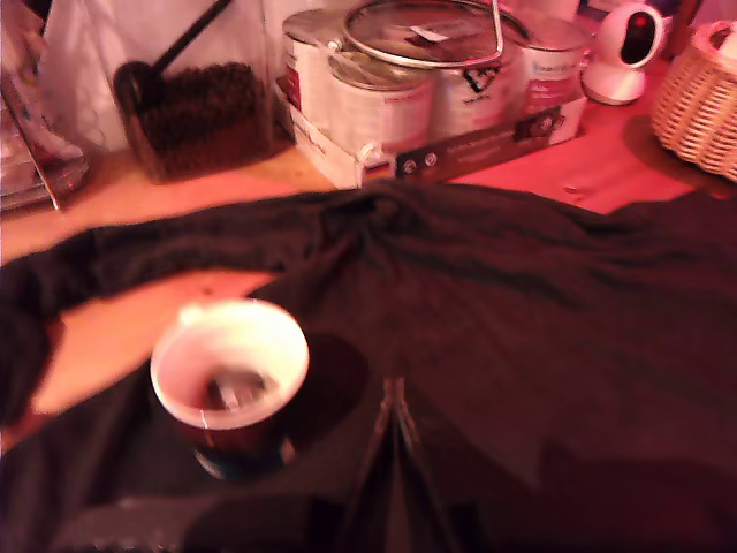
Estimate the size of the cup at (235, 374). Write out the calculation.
Real span ≈ 7.9 cm
Endpoints: (173, 416), (301, 331)
Apparent span = √((301 − 173)² + (416 − 331)²) = 154 px
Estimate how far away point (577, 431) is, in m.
0.345
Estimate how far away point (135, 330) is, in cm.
39.7
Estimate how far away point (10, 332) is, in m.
0.359
